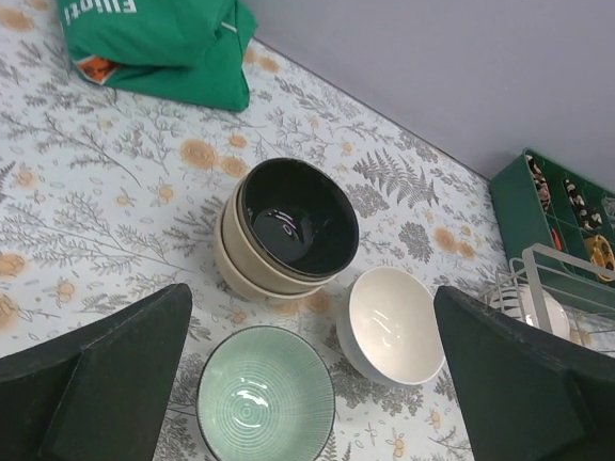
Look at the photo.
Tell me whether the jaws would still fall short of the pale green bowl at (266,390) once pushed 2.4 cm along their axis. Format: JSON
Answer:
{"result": true}
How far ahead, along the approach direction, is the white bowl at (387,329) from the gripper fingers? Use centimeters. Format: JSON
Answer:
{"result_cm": 13.6}
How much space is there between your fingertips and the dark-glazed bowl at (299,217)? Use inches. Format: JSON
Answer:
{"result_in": 9.7}
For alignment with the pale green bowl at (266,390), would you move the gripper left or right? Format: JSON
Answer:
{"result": "left"}
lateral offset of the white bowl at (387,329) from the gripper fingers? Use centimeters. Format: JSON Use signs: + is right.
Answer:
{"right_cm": 7.6}
